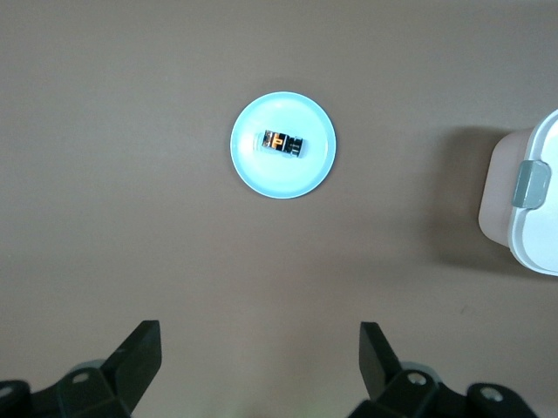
As far as I can tell, the blue plate located at x=277, y=174 is 612 mm from the camera.
